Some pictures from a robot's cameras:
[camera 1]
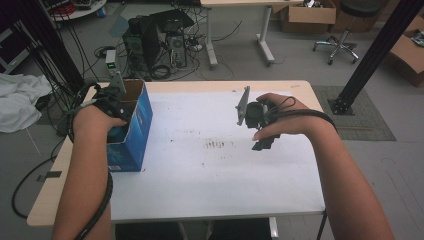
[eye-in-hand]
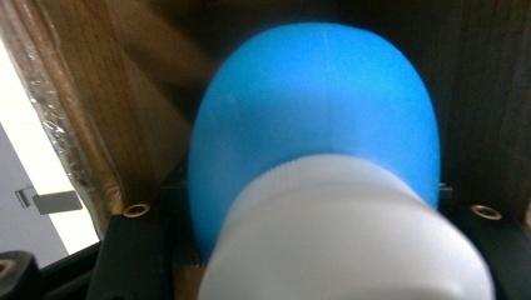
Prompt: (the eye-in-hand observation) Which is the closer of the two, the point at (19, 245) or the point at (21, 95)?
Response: the point at (21, 95)

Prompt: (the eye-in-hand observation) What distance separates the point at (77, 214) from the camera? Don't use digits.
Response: twenty-six centimetres

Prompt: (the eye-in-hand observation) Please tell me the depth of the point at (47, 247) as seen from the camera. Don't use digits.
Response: twenty-eight centimetres

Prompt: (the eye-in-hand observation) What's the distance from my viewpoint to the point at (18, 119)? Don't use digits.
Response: twenty-three centimetres

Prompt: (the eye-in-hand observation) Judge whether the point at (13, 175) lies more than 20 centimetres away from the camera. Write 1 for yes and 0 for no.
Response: 1

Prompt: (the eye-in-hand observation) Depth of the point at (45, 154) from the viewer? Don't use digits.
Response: twenty-four centimetres

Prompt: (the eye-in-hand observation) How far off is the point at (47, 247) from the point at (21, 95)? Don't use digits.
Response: sixteen centimetres

